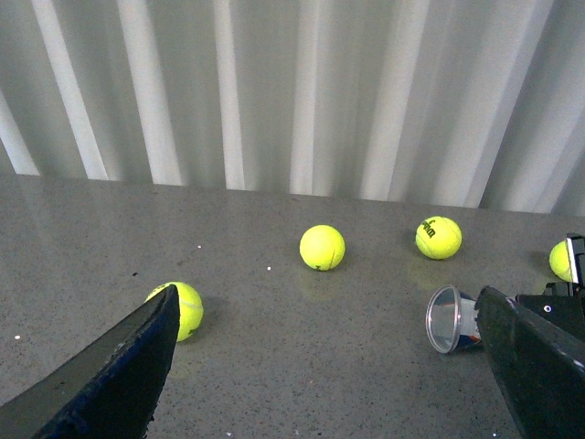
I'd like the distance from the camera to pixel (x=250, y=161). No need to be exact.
~72 cm.
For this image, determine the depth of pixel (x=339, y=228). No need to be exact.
~66 cm.
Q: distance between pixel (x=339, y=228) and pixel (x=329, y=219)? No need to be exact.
~3 cm.
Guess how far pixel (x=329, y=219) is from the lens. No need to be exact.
~68 cm.
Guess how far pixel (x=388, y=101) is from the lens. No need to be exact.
~65 cm.
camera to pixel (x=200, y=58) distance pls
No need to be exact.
~63 cm.
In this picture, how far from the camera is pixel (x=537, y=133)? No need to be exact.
~66 cm.
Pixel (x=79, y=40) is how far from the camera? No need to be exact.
~62 cm.
